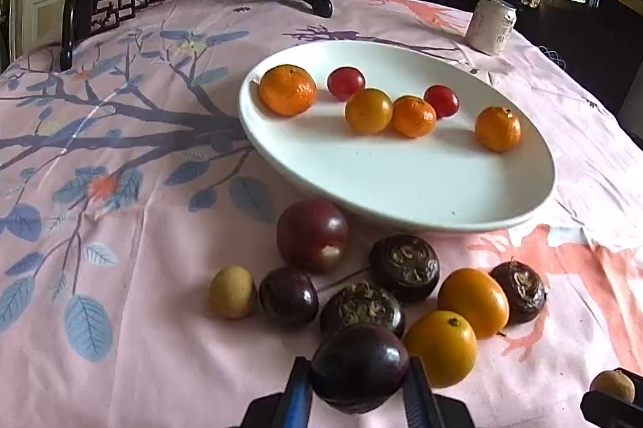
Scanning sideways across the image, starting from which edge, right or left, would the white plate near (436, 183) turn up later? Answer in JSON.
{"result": "left"}
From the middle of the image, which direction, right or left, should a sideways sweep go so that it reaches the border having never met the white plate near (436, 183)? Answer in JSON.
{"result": "left"}
